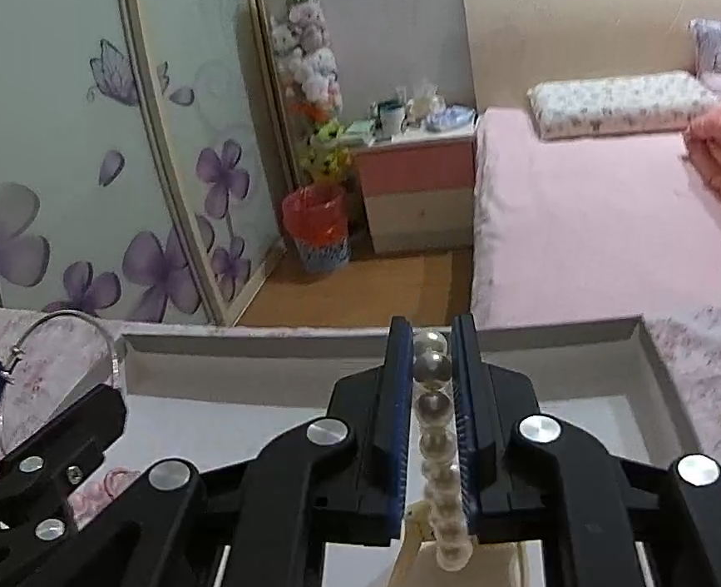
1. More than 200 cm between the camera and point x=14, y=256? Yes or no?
no
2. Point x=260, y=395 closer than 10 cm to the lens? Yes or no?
no
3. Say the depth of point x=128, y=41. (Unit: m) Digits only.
1.271
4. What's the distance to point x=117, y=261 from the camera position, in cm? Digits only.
130.6
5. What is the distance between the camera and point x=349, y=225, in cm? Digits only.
213.2
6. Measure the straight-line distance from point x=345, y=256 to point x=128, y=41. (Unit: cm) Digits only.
114.6
